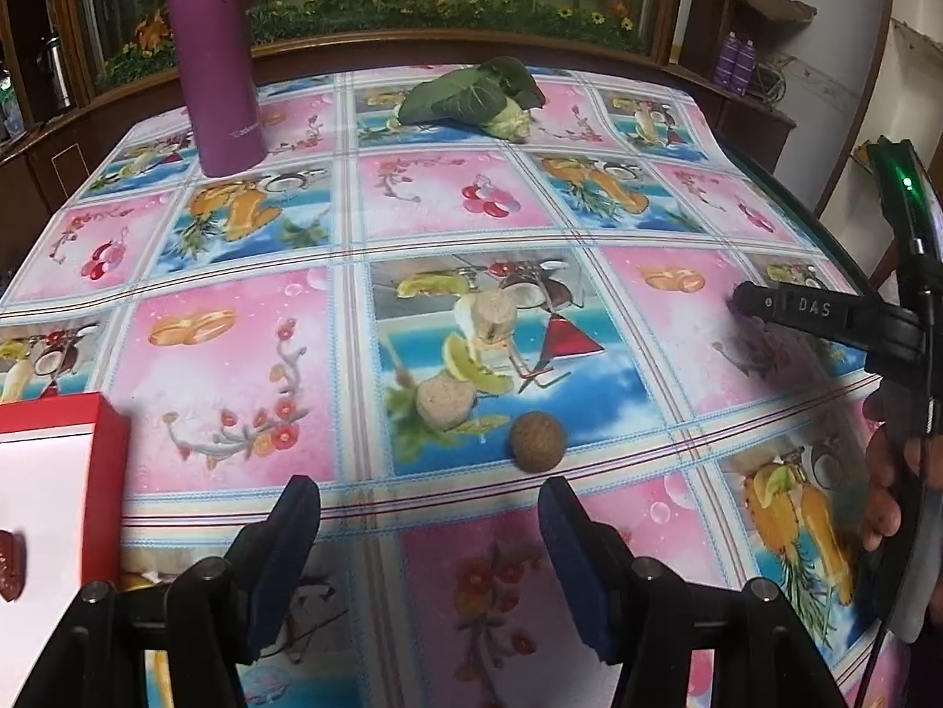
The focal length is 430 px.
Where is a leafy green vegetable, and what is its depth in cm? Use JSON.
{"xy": [476, 96], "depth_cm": 33.2}
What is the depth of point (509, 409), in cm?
18.2
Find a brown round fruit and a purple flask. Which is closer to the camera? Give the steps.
Brown round fruit: pixel (538, 442), depth ≈ 15.3 cm
Purple flask: pixel (216, 51), depth ≈ 23.0 cm
Compare the depths: 15.3 < 23.0
Answer: brown round fruit
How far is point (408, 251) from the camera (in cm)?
24.3
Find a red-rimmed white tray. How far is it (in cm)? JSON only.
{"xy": [110, 458], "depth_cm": 14.2}
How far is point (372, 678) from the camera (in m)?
0.12
